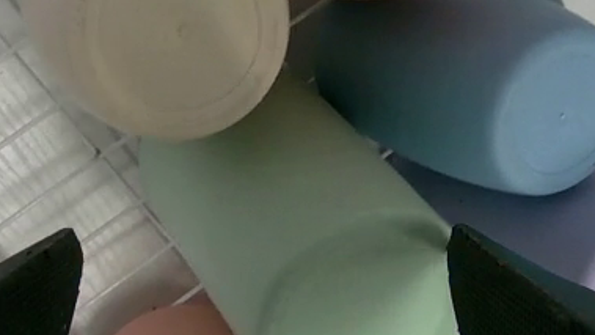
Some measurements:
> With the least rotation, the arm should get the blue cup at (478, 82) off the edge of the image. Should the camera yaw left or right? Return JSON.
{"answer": "left"}
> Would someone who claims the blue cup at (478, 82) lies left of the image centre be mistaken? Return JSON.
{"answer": "yes"}
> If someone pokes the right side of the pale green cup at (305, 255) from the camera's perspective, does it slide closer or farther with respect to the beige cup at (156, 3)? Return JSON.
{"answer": "closer"}
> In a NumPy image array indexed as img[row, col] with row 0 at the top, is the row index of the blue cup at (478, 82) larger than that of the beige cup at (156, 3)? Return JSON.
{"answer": "yes"}
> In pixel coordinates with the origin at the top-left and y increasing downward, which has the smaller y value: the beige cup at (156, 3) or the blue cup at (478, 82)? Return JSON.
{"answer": "the beige cup"}
